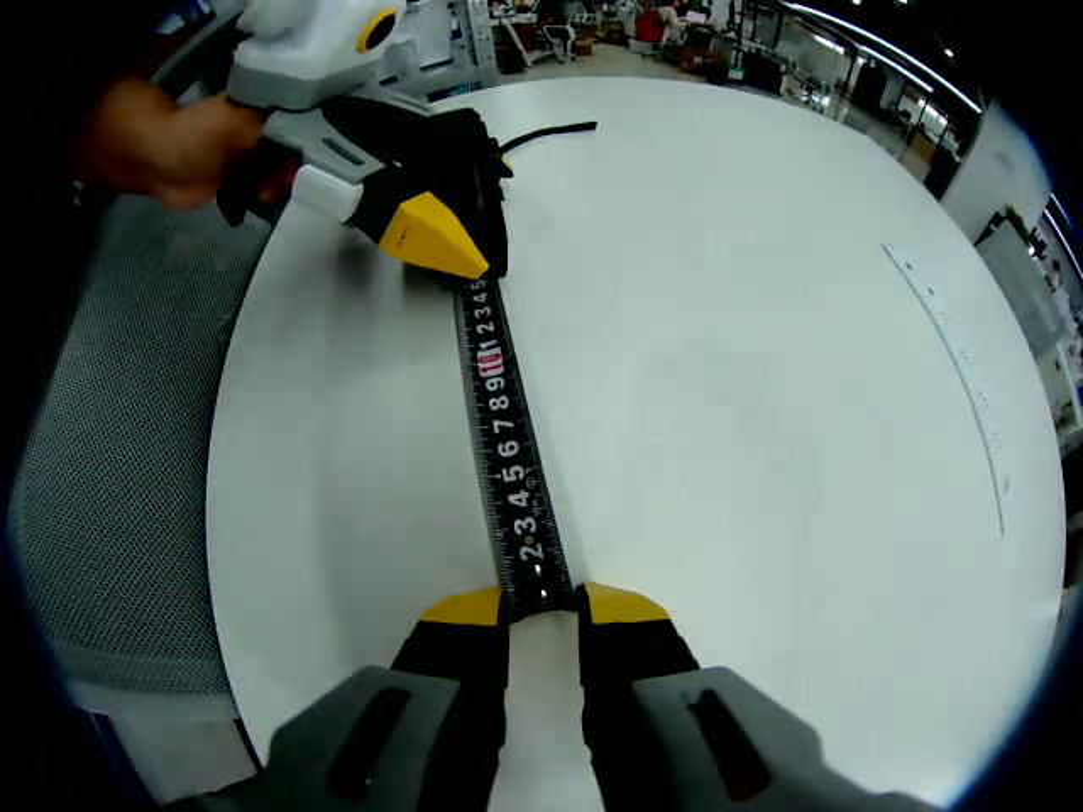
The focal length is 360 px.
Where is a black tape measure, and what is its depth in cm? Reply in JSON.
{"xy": [532, 567], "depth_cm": 11.2}
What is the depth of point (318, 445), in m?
0.152
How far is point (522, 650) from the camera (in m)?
0.114
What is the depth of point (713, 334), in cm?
15.9
